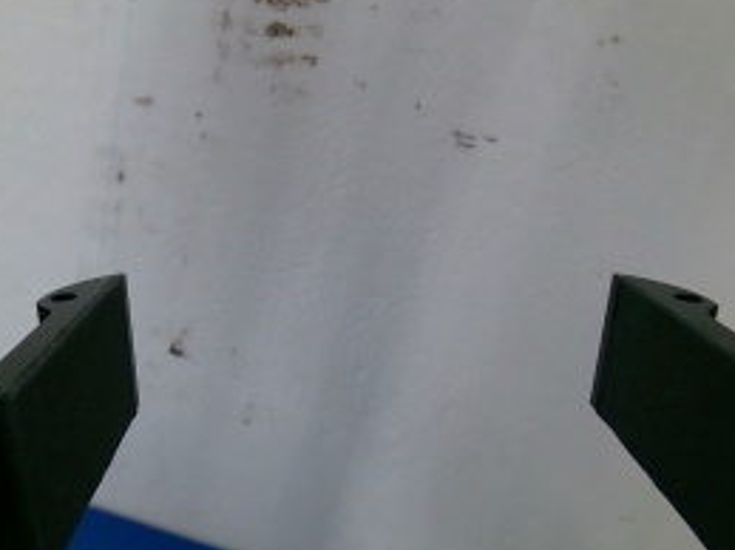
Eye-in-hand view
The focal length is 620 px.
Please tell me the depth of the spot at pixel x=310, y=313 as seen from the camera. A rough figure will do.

~25 cm

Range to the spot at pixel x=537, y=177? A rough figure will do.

~23 cm

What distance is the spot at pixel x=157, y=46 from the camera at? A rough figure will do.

~24 cm

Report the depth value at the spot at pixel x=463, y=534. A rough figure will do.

~26 cm

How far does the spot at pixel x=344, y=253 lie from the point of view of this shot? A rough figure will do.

~24 cm

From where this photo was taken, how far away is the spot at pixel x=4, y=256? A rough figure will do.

~25 cm

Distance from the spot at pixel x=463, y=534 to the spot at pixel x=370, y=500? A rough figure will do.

~4 cm

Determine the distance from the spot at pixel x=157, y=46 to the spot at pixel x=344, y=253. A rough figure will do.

~11 cm

